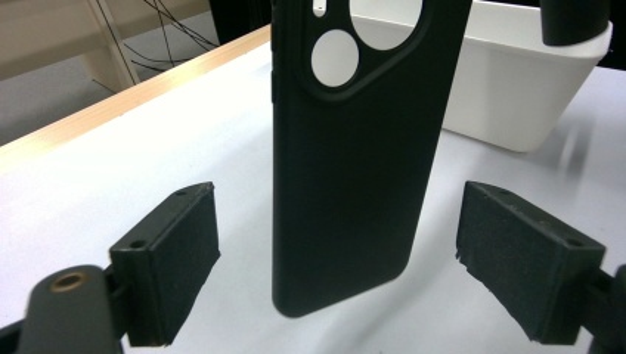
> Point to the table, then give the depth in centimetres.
(x=104, y=183), 28.8 centimeters
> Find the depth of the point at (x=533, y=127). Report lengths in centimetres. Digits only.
26.9
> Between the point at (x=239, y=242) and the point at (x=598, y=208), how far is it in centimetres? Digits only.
28.0
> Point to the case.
(x=355, y=161)
